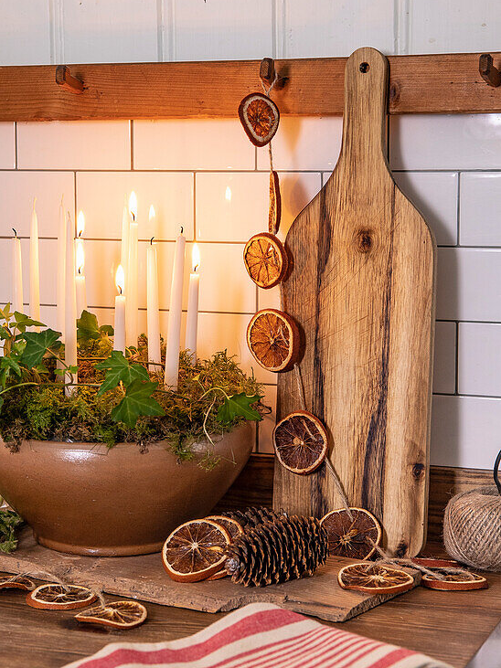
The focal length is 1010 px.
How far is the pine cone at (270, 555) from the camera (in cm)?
100.2
